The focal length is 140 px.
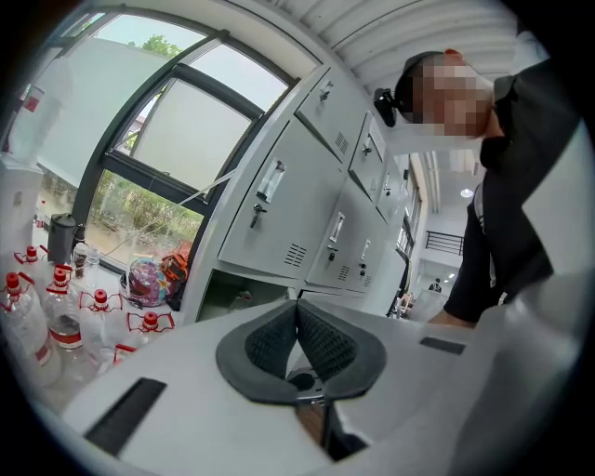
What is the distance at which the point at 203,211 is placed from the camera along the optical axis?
822mm

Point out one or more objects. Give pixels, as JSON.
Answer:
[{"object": "window", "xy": [157, 159]}]

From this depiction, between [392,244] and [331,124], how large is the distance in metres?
0.953

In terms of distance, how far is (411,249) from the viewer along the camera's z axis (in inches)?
167.40

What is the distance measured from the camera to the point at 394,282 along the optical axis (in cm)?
100.2

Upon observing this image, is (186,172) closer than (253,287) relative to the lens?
No

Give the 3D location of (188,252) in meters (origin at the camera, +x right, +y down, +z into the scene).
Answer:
(-0.749, 0.125, 0.830)

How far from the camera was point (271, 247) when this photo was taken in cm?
36.4

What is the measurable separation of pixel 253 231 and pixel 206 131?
3.452 ft

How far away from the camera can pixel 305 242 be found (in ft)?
1.427

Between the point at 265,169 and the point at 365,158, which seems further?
the point at 365,158

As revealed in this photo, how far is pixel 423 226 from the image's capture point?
4372 millimetres

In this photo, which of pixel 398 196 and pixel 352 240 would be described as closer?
pixel 352 240

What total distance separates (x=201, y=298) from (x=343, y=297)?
1.965ft

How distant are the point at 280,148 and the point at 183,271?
0.773 metres

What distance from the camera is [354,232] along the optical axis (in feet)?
1.920

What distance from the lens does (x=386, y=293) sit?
949mm

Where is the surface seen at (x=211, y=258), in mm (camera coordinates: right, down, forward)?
(-197, 57, 296)
